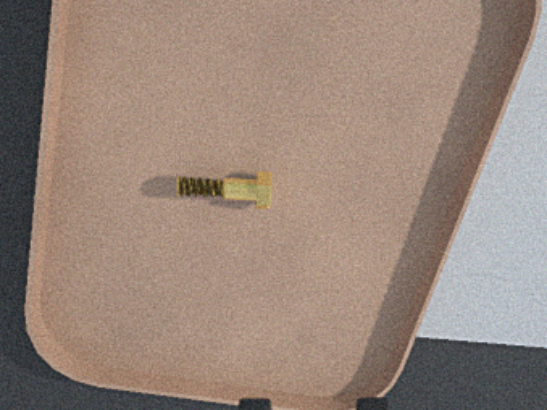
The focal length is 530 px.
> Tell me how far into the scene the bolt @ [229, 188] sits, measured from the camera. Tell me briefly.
Around 24.1 cm.
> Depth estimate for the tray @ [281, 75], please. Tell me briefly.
Close to 24.0 cm.
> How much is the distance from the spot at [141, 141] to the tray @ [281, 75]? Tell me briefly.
Approximately 6.9 cm.
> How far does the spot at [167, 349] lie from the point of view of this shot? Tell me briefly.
Depth: 27.8 cm.
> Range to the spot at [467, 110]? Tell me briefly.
It's 25.1 cm away.
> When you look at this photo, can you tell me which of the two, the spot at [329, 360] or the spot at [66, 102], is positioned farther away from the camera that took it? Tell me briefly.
The spot at [329, 360], I'd say.
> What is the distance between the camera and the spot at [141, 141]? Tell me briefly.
Close to 24.5 cm.
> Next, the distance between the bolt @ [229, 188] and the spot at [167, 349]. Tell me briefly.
That's roughly 9.9 cm.
